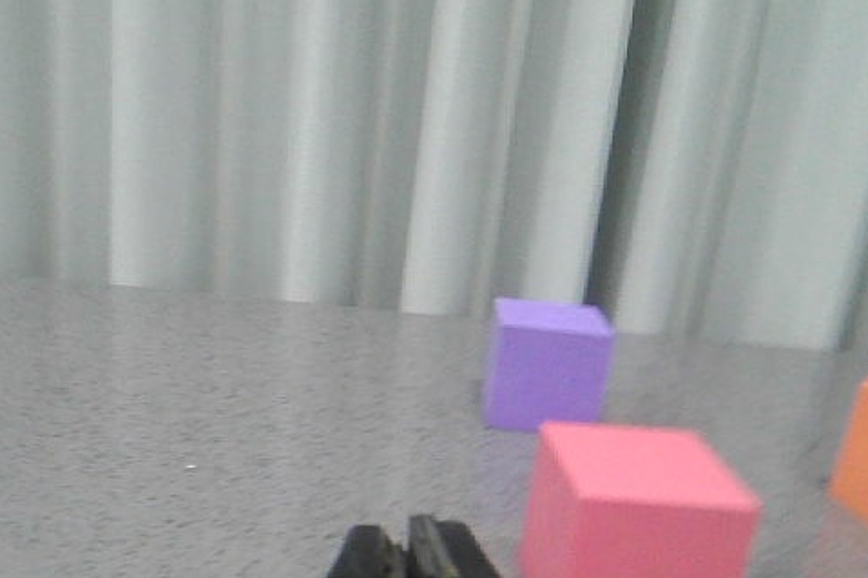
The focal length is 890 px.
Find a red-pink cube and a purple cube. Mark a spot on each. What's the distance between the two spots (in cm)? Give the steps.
Red-pink cube: pixel (642, 524), depth ≈ 29.0 cm
Purple cube: pixel (549, 365), depth ≈ 48.1 cm
Gap in the image plane ≈ 5.5 cm
Depth gap = 48.1 − 29.0 = 19.1 cm
Total distance = √(gap in the image plane² + depth gap²) = √(5.5² + 19.1²) = 19.9 cm
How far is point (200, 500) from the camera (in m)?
0.39
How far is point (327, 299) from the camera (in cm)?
73.2
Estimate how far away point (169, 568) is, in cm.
33.2
